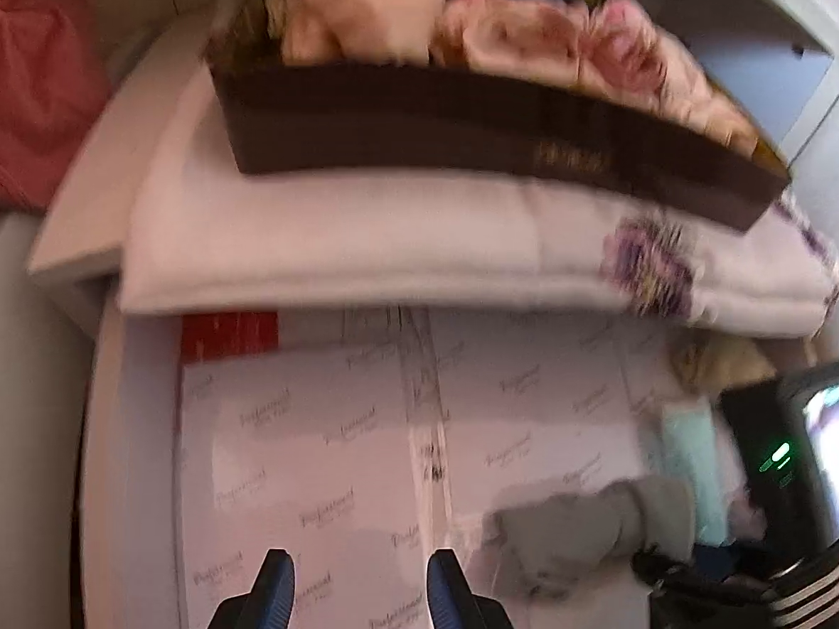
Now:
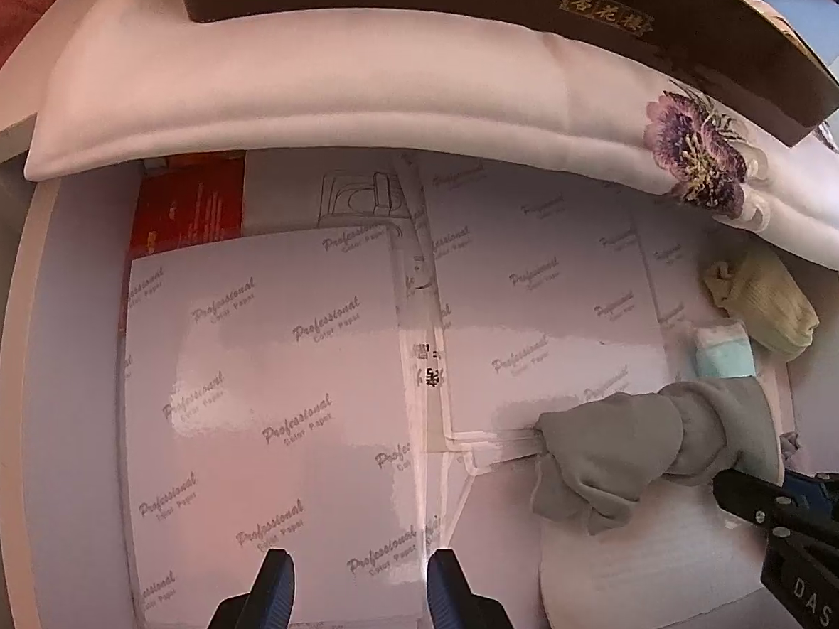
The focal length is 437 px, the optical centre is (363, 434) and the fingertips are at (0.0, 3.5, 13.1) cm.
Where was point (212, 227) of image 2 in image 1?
[252, 340]
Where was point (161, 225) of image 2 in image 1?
[207, 335]
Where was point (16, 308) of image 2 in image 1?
[99, 410]
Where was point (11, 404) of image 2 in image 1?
[98, 489]
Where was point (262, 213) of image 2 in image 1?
[294, 329]
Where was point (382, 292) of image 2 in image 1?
[395, 402]
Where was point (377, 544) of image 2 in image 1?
[393, 607]
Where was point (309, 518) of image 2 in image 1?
[337, 587]
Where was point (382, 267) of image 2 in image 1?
[395, 380]
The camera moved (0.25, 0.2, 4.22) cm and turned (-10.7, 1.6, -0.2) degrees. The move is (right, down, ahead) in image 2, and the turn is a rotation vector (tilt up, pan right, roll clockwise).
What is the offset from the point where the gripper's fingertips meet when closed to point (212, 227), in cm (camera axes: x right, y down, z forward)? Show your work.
Match in image 1: (252, 340)
Lens distortion: too large to triangulate
Estimated depth: about 18.5 cm
Right of the camera: about -7.3 cm
Down from the camera: about -10.0 cm
Offset = (right, down, depth) - fingertips = (-7.3, -10.0, 18.5) - (0.0, 3.5, 13.1) = (-7.3, -13.5, 5.4) cm
Between the fingers? no
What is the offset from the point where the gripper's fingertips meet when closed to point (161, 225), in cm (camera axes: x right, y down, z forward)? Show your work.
Match in image 1: (207, 335)
Lens distortion: too large to triangulate
Estimated depth: about 18.6 cm
Right of the camera: about -10.2 cm
Down from the camera: about -10.6 cm
Offset = (right, down, depth) - fingertips = (-10.2, -10.6, 18.6) - (0.0, 3.5, 13.1) = (-10.2, -14.1, 5.5) cm
Between the fingers? no
